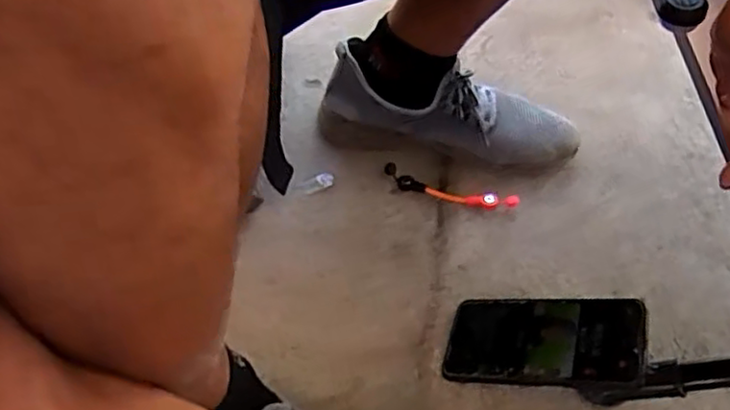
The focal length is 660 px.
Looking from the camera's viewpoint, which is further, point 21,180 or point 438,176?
point 438,176

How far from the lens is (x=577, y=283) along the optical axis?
0.612 m

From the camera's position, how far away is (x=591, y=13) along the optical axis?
0.881m

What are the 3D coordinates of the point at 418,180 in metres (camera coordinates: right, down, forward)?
(0.057, -0.025, 0.694)

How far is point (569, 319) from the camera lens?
20.75 inches

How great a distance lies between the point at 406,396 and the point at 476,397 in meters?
0.058

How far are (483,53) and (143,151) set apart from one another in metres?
0.700

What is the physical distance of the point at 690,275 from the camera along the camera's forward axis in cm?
61.5

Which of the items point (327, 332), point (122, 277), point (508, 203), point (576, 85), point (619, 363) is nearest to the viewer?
point (122, 277)

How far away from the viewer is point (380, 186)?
2.262ft

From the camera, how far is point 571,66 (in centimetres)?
79.7

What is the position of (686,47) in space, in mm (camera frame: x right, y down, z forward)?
(297, -146, 587)

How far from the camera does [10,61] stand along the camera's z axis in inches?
5.94

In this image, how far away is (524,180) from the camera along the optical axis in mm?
672

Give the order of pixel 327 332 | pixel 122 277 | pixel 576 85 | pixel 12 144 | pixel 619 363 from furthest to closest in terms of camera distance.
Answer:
pixel 576 85
pixel 327 332
pixel 619 363
pixel 122 277
pixel 12 144

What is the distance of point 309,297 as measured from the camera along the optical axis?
621 millimetres

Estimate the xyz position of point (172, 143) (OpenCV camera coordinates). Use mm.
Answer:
(-49, -16, 175)

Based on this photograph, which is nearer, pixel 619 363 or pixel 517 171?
pixel 619 363

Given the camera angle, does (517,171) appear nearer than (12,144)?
No

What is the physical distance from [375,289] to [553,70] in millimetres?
360

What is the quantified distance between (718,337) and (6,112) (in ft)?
1.920

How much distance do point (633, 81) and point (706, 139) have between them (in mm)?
117

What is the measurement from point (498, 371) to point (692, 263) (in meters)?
0.245
